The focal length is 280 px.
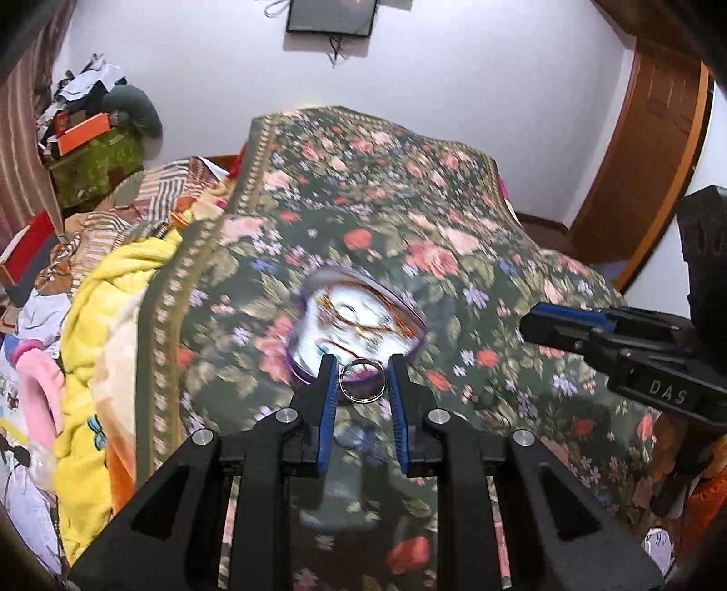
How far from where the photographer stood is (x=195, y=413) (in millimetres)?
156

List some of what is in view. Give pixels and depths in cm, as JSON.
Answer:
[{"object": "tin", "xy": [314, 325], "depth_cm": 19.5}]

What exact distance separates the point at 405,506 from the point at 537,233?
7.336 ft

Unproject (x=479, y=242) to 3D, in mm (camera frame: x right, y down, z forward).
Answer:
(145, -64, 330)

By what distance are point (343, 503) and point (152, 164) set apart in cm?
185.9

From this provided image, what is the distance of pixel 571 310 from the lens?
0.132 meters

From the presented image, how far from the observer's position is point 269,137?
1.745 feet

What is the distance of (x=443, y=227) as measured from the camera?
339 millimetres

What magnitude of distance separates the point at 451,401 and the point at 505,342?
9.9cm

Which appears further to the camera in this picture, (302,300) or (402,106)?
(402,106)

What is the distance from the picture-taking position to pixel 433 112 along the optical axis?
1277 millimetres

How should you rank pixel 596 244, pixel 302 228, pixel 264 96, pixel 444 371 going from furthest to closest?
1. pixel 596 244
2. pixel 264 96
3. pixel 302 228
4. pixel 444 371

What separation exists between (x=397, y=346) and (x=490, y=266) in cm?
16.2

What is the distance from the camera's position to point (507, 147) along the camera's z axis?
144.3 centimetres

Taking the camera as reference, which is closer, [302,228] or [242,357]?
[242,357]

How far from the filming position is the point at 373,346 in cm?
19.3

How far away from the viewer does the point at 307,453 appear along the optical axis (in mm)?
69

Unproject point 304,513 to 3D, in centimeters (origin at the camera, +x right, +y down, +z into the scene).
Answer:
(-3.4, 12.6, 11.9)
